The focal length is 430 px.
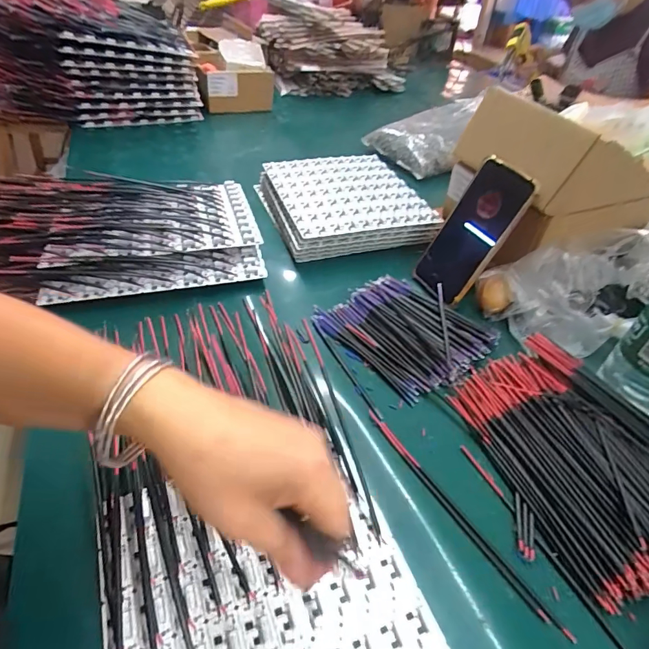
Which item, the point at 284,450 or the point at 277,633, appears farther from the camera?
the point at 277,633

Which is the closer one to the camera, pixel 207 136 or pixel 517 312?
pixel 517 312

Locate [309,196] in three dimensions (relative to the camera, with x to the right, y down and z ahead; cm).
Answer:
(-2.2, -18.1, 61.4)

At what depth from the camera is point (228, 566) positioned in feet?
0.993

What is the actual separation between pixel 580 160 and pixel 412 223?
0.203m

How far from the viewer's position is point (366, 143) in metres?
0.839

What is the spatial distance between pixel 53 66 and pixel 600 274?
932 millimetres

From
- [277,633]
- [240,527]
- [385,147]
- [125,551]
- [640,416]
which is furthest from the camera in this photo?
[385,147]

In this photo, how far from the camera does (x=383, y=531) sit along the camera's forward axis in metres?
0.324

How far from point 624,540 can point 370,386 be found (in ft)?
0.744

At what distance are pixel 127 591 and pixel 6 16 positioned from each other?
91.1 cm

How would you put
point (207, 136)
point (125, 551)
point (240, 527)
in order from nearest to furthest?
point (240, 527) < point (125, 551) < point (207, 136)

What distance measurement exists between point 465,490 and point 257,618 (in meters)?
0.184

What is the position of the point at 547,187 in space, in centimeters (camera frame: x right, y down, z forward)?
(22.6, -13.8, 43.7)

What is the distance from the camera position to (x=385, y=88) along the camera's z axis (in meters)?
1.157

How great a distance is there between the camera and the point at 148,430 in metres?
0.208

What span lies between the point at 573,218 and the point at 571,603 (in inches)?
14.54

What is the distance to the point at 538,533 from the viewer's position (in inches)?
12.99

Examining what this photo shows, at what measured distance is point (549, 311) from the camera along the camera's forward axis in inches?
18.56

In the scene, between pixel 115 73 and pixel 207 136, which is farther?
pixel 207 136

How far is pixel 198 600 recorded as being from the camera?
28.6cm

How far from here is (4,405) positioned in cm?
24.8

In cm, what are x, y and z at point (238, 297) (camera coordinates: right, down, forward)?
(-10.2, -3.2, 50.9)
